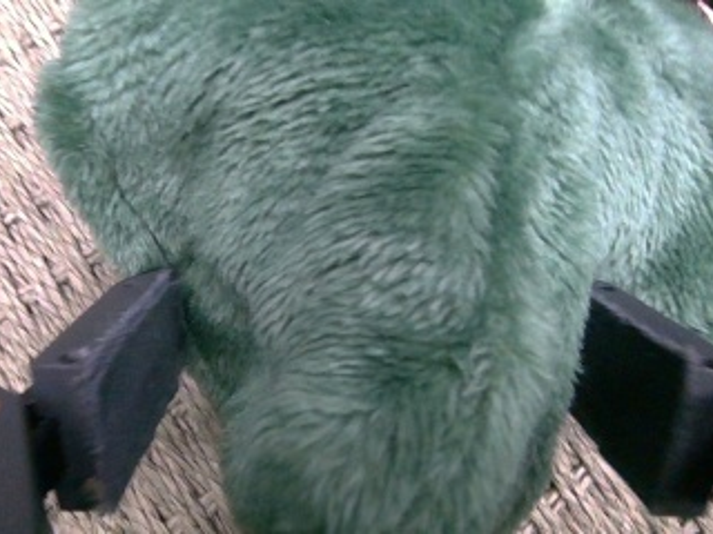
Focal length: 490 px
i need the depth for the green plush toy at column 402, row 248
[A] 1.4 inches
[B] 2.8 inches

[B] 2.8 inches

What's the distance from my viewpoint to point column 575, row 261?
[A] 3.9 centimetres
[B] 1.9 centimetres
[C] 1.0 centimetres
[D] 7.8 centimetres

[D] 7.8 centimetres

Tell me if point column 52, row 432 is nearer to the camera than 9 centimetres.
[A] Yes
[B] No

[A] Yes

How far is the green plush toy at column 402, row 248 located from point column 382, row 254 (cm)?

0.3 centimetres

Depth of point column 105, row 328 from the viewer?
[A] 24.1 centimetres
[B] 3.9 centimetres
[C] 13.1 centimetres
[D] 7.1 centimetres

[D] 7.1 centimetres

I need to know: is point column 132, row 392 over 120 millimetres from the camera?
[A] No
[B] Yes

[A] No

